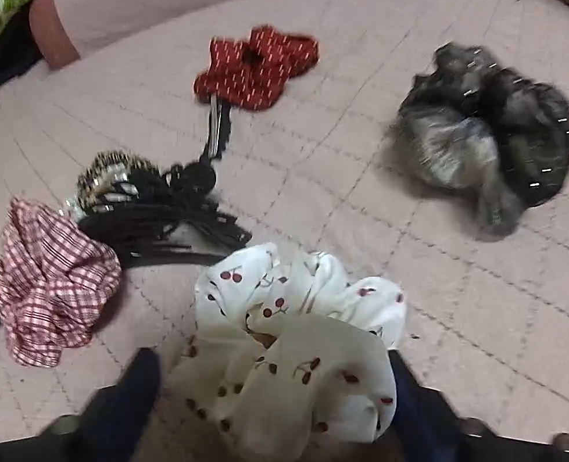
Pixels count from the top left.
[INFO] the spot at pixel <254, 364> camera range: 9 centimetres
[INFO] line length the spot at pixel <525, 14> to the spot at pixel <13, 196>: 57 centimetres
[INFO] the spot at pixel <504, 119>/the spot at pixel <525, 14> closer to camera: the spot at pixel <504, 119>
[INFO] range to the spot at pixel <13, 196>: 27 centimetres
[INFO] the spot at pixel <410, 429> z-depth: 8 centimetres
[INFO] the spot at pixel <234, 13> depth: 40 centimetres
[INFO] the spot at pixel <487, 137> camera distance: 14 centimetres
